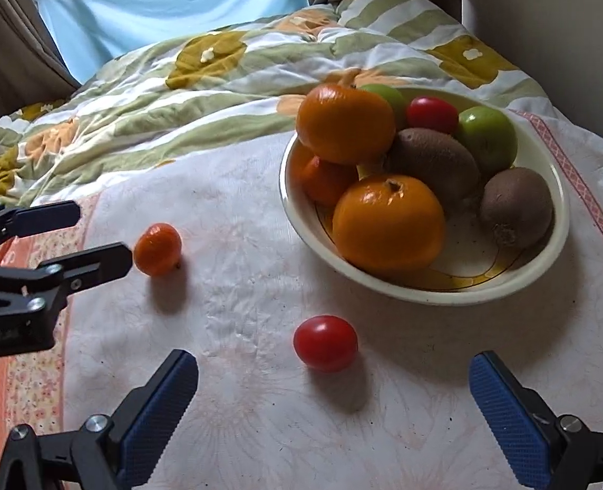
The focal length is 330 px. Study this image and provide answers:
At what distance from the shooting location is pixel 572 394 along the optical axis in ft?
0.411

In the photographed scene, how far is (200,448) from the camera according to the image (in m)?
0.153

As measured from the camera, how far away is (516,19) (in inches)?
26.28

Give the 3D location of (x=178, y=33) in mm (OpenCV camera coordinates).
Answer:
(-555, -917, 1115)

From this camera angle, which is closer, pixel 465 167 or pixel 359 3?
pixel 465 167

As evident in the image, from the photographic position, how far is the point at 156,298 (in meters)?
0.214

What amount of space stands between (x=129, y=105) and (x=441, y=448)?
3.181ft

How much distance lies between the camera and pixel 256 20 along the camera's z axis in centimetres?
99.2

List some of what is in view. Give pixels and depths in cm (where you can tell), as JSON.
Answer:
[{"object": "bowl", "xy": [437, 292]}, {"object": "loose tomato", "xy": [324, 342], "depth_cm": 15.1}]

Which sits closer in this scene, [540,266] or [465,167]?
[540,266]

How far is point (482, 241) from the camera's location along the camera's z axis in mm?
185

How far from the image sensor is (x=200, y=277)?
216 millimetres

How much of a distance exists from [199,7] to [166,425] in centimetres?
148.7

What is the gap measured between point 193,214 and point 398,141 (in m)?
0.164

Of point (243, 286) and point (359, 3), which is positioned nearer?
point (243, 286)

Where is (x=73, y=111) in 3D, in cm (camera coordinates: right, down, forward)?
(-82.0, -48.0, 86.6)

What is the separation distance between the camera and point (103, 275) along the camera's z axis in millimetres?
139

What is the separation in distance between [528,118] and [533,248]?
17.5 centimetres
